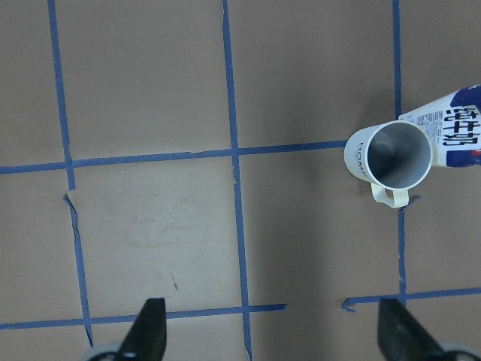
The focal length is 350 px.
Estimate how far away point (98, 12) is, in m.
0.485
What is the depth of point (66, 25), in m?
0.486
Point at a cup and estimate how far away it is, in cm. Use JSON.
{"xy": [389, 154], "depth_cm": 50.2}
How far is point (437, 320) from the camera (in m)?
0.535
